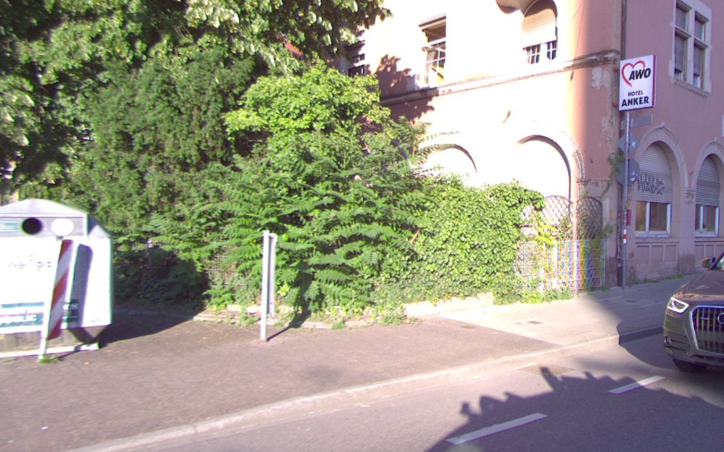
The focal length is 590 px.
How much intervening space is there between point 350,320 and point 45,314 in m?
3.66

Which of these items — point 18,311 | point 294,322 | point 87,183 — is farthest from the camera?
point 87,183

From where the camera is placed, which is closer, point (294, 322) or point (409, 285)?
point (294, 322)

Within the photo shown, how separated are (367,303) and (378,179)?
1796 mm

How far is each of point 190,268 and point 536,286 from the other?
6.29m

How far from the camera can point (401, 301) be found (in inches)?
352

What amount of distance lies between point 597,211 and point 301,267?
7711mm

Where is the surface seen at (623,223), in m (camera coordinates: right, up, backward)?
(6.07, 0.07, -13.01)

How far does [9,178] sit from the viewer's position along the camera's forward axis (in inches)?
426

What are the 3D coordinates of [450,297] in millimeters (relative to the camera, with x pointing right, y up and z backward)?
(1465, -1136, -9557)

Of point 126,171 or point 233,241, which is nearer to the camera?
point 233,241

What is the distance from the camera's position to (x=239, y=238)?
8943 millimetres

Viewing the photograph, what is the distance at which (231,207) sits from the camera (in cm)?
855

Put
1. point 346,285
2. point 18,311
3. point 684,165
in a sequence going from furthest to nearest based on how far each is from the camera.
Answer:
point 684,165 > point 346,285 > point 18,311

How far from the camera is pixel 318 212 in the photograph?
8.58 metres

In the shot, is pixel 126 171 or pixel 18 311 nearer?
pixel 18 311

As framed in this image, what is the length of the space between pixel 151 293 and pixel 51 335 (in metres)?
3.56

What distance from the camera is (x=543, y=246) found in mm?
13552

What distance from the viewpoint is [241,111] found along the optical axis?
9.30m

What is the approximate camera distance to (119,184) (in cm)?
1028

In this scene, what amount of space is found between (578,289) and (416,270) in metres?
4.73

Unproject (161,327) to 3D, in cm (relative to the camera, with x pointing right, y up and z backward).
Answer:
(-263, -131, -822)

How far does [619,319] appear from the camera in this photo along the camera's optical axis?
886cm
